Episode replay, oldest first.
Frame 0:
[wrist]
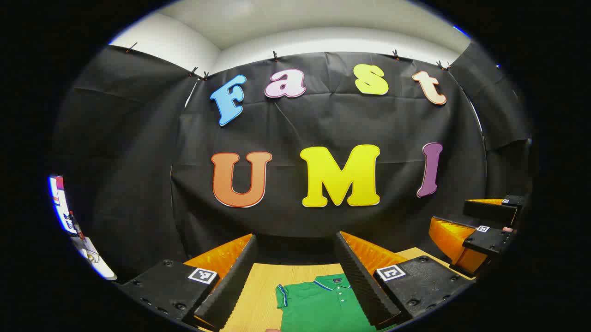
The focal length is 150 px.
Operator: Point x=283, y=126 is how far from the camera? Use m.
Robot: About 0.619 m.
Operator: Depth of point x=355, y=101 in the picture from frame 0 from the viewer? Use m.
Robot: About 0.575 m.
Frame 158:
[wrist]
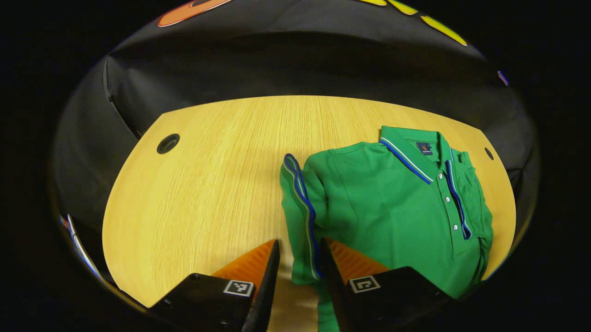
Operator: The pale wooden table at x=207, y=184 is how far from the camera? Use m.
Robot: About 0.161 m.
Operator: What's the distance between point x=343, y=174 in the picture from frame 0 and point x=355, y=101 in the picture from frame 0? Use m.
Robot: About 0.379 m.
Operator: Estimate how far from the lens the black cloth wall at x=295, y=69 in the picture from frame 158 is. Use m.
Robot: About 0.205 m.
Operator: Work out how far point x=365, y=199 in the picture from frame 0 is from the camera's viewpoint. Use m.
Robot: About 0.545 m.
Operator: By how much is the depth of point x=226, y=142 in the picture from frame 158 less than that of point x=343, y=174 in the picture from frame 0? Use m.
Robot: 0.367 m.
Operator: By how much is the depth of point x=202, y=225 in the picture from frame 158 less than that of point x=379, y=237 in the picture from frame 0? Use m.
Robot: 0.402 m.
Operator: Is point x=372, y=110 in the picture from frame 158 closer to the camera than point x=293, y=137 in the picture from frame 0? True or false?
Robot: True.
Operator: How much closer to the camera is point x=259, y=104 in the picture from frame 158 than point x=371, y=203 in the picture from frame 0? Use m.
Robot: 0.304 m.
